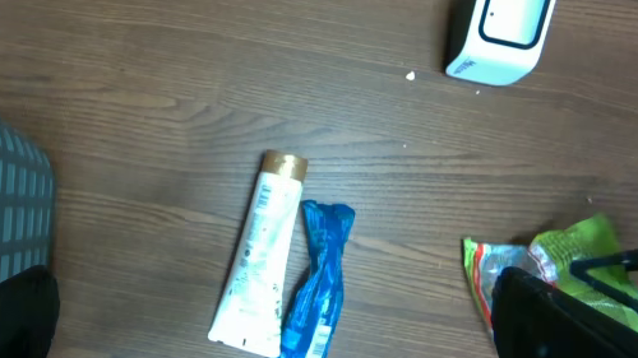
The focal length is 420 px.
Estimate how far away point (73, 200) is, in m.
0.460
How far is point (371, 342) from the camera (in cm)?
46.1
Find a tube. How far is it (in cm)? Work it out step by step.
Position in the image: (245, 328)
Opposite edges: (242, 348), (300, 158)
Apparent span = sqrt((300 - 242)^2 + (348 - 158)^2) = 199 px
Real span: about 21.0 cm
Depth = focal length * real span / apparent span = 420 * 21.0 / 199 = 44.3 cm
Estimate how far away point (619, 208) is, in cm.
51.0
